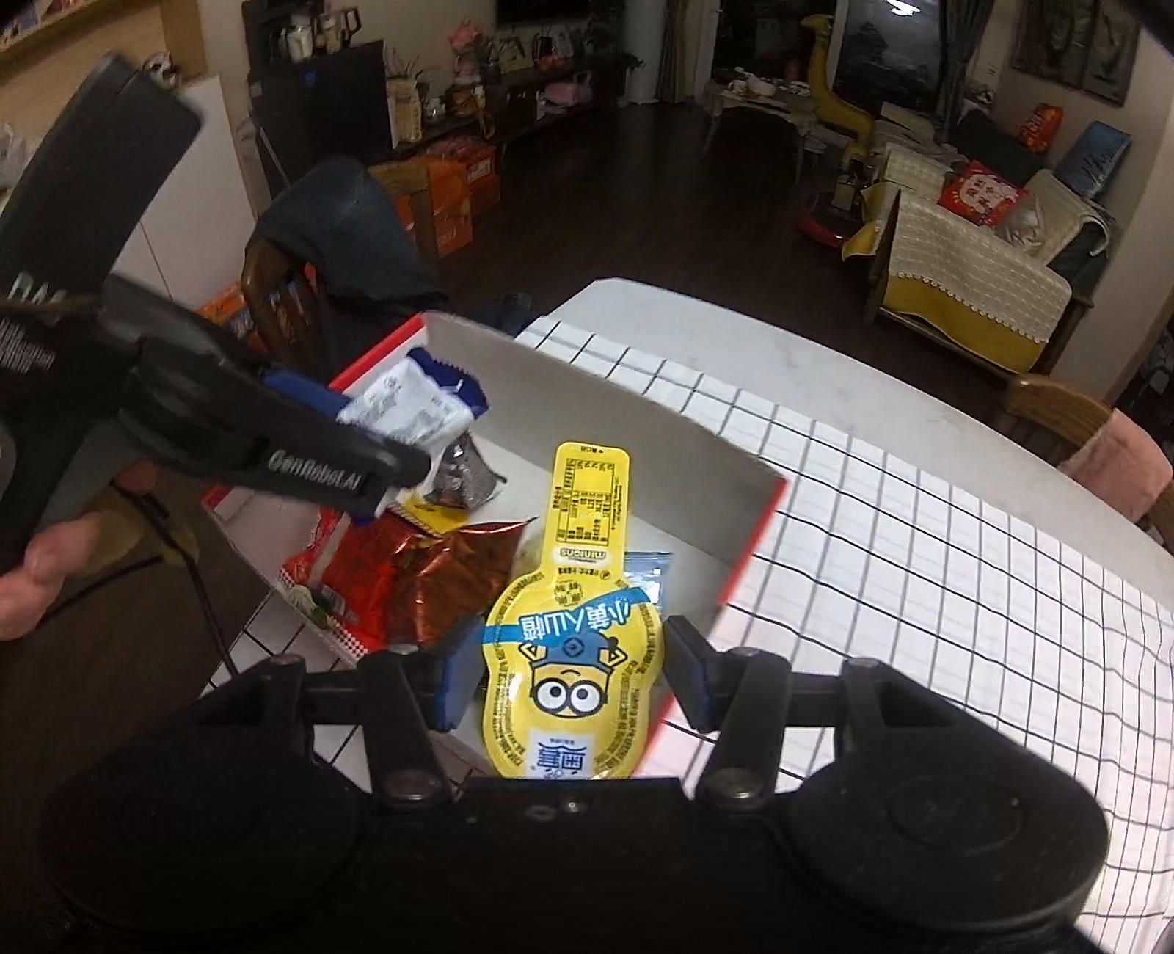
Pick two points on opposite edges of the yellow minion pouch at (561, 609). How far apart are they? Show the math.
Real size ≈ 4.3 cm
Opposite edges: (493, 609), (657, 611)
Size in the image = √((657 - 493)² + (611 - 609)²) = 164 px
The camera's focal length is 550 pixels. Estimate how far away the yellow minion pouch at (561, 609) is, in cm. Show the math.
Distance = focal length · real size / size in the image = 550 · 4.3 / 164 = 14.4 cm
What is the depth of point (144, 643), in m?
0.976
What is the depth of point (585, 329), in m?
0.518
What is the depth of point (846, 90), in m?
2.995
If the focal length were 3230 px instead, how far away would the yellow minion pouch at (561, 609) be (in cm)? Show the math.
Distance = focal length · real size / size in the image = 3230 · 4.3 / 164 = 84.7 cm
